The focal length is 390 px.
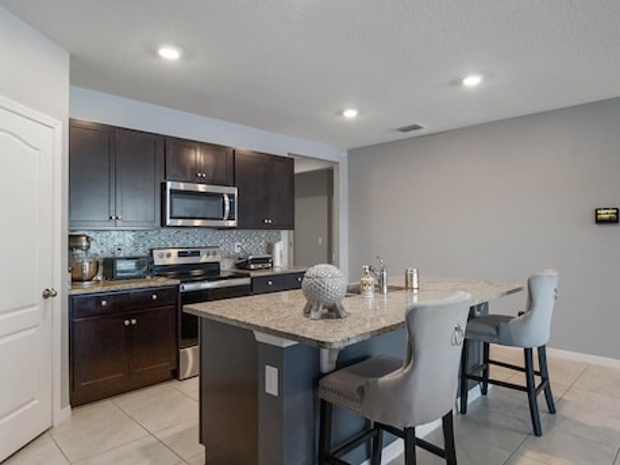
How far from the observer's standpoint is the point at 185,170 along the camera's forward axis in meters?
4.01

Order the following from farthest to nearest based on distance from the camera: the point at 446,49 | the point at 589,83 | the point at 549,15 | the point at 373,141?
the point at 373,141, the point at 589,83, the point at 446,49, the point at 549,15

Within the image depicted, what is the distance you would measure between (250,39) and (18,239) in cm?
191

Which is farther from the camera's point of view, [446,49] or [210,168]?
[210,168]

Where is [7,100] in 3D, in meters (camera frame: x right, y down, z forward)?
(-1.72, -0.75, 2.34)

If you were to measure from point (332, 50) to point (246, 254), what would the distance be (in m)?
2.81

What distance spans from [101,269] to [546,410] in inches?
151

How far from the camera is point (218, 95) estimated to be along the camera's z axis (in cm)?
375

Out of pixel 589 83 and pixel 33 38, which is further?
pixel 589 83

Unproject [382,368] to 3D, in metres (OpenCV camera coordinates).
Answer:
(0.36, 0.66, 1.86)

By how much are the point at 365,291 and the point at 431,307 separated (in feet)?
3.48

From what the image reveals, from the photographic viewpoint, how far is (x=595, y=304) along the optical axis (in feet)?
12.4

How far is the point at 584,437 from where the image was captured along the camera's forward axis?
242 centimetres

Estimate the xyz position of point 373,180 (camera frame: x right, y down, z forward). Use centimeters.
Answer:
(96, -76, 580)

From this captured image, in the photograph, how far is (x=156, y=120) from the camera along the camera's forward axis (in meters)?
4.12

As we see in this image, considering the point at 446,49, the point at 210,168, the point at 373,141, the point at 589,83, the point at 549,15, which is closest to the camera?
the point at 549,15

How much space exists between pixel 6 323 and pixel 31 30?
5.90 ft

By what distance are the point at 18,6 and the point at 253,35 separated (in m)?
1.31

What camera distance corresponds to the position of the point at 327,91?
3.63m

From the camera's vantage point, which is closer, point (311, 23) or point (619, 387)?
point (311, 23)

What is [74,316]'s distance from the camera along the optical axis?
2.95 meters

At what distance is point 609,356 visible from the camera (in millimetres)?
3688

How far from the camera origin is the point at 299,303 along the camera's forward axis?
2.23 meters
